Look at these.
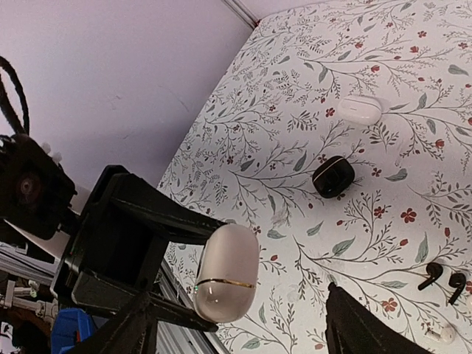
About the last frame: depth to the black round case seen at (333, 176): 0.287 m
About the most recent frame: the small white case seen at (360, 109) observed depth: 0.294 m
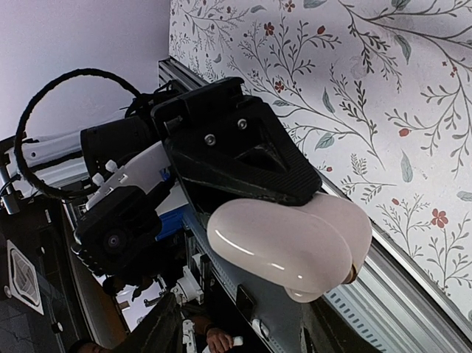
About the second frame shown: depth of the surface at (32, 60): 0.423 m
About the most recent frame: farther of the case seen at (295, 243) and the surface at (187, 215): the surface at (187, 215)
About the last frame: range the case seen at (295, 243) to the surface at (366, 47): 0.211 m
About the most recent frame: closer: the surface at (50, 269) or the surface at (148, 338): the surface at (148, 338)
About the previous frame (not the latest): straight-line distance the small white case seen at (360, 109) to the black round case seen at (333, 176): 0.098 m
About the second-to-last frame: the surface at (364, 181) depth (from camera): 0.279 m
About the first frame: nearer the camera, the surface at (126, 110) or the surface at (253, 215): the surface at (253, 215)
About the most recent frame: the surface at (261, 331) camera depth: 0.570 m
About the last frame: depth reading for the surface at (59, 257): 3.882 m
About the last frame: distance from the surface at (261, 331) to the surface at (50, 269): 4.852 m
